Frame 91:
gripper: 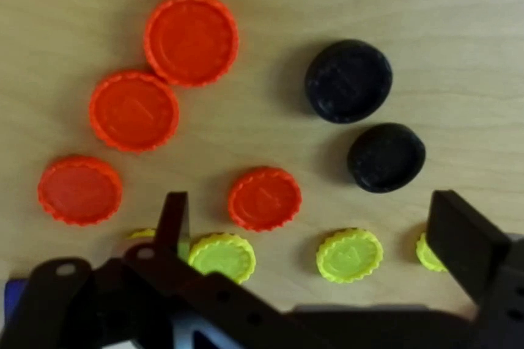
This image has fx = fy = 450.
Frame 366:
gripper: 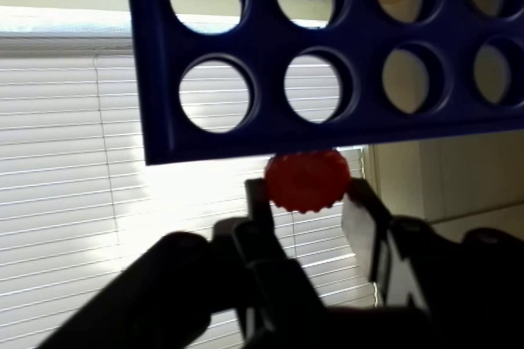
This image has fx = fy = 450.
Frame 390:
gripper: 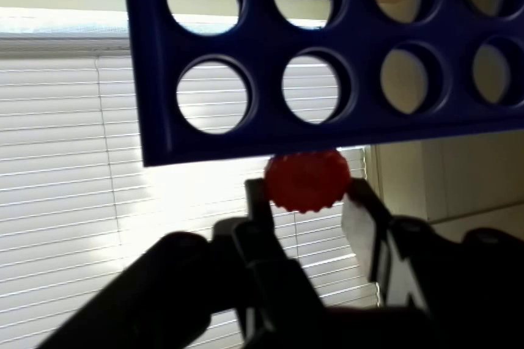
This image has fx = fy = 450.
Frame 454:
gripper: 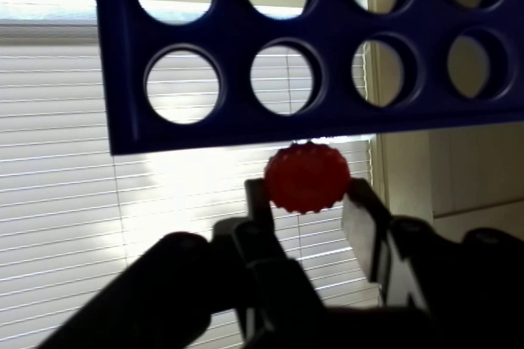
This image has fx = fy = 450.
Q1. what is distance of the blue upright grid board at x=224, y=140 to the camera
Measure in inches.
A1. 6.1

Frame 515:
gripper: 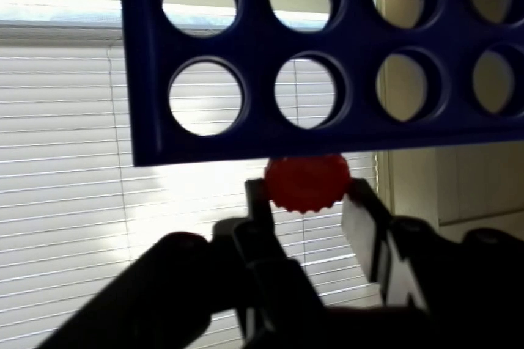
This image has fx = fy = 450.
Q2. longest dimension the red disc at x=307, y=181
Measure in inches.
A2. 1.2

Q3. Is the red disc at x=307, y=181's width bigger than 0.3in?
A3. Yes

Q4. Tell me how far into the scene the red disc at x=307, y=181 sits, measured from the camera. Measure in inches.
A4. 6.2

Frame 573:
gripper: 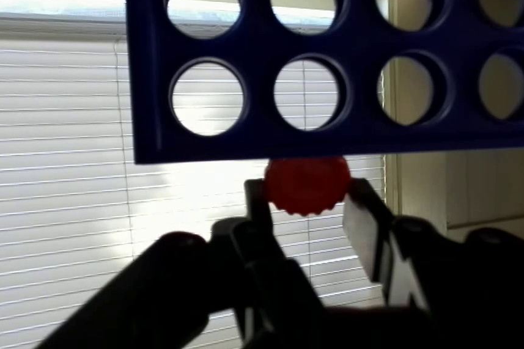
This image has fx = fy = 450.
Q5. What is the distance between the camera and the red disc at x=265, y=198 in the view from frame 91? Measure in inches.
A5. 7.6

